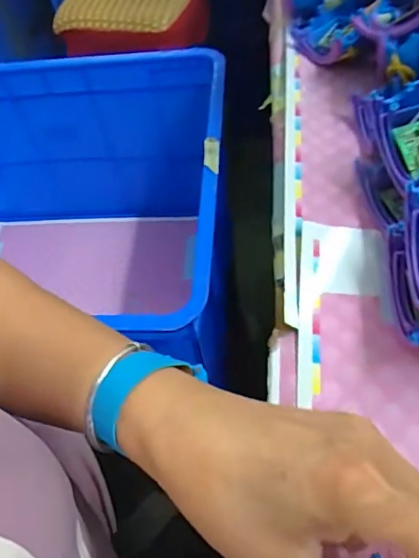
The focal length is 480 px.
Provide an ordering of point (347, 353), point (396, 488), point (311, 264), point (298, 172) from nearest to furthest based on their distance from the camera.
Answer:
point (396, 488)
point (347, 353)
point (311, 264)
point (298, 172)

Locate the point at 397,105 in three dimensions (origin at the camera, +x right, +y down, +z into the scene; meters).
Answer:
(0.129, -0.119, 0.329)

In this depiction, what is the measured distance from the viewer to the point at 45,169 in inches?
35.95

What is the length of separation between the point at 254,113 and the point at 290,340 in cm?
104.4

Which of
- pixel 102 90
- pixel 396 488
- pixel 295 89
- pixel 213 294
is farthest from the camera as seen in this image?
pixel 213 294

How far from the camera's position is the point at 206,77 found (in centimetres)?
72.6

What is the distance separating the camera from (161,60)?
0.707 metres

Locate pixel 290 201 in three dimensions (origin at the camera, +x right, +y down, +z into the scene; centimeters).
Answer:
(6.4, -6.2, 38.4)

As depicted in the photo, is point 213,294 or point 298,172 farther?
point 213,294

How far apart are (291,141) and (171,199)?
0.521m

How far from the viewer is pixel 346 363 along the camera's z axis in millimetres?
305

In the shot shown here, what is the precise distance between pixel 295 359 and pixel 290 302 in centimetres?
3.9

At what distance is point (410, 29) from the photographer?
374 millimetres

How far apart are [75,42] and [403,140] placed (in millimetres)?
951

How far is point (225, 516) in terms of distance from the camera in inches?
7.95

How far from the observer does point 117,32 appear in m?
1.002

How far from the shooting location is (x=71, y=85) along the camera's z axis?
74.5cm

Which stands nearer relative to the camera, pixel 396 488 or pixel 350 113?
pixel 396 488

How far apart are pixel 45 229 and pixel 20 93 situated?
31.0 cm

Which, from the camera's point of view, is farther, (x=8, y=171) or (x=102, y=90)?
(x=8, y=171)

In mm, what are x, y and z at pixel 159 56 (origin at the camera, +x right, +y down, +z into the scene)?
(-74, -332, 706)

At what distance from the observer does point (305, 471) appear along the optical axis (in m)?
0.194

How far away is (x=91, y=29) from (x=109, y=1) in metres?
0.140
